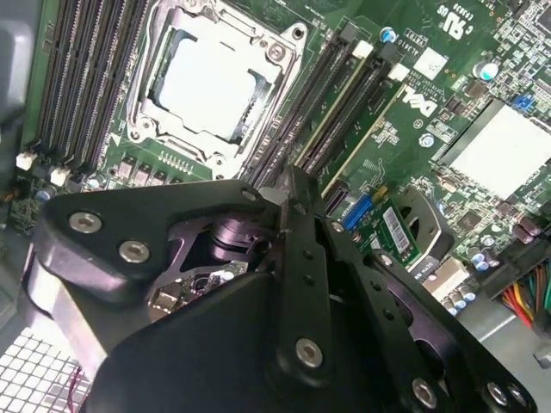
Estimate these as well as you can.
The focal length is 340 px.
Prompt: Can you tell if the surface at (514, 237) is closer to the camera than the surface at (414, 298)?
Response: No

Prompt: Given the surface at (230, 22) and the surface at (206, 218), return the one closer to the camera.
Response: The surface at (206, 218)

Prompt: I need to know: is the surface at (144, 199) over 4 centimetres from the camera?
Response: Yes

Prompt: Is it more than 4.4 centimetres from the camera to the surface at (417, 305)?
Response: Yes

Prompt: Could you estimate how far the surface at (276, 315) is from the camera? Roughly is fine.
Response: 7 centimetres

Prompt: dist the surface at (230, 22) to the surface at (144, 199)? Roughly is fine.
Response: 12 centimetres

